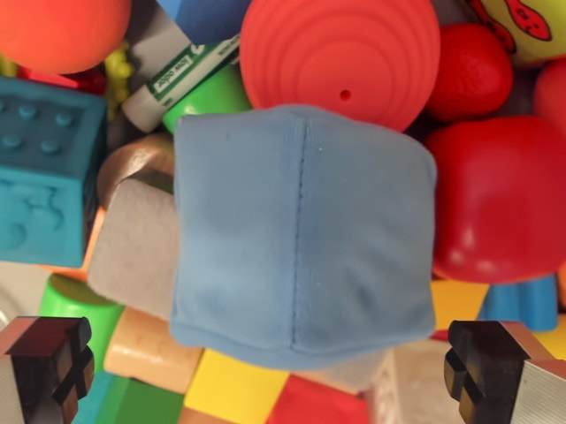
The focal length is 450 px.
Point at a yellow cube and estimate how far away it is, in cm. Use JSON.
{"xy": [233, 390], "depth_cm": 23.1}
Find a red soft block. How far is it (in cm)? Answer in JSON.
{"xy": [307, 402], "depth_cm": 25.1}
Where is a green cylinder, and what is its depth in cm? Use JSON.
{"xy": [67, 298], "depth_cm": 22.2}
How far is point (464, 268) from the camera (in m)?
0.191
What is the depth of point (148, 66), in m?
0.227
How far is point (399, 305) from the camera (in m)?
0.151
